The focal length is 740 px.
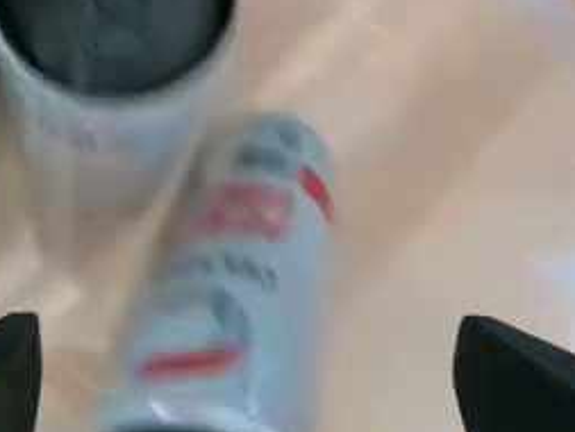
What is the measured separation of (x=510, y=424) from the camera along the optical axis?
9.5 centimetres

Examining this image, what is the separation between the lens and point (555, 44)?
1.297 ft

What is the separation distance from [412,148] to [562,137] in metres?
0.077

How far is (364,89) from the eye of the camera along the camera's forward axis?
14.29 inches

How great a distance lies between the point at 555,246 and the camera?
0.372 meters

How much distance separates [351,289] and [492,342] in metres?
0.242

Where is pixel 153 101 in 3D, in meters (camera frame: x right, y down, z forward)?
(-0.031, -0.026, 0.167)

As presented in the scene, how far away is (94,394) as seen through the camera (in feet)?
0.981

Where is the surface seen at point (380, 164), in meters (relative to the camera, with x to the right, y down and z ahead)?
(0.042, -0.024, 0.357)

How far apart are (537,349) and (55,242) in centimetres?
24.8

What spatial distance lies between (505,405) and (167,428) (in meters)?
0.099

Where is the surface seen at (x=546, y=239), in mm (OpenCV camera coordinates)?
(119, 11, 371)

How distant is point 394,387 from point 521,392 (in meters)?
0.251

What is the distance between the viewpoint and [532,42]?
39.3 centimetres

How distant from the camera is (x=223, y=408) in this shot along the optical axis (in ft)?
0.579

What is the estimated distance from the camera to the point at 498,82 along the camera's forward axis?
0.383 metres

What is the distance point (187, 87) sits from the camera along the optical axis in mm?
171

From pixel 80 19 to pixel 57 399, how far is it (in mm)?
183
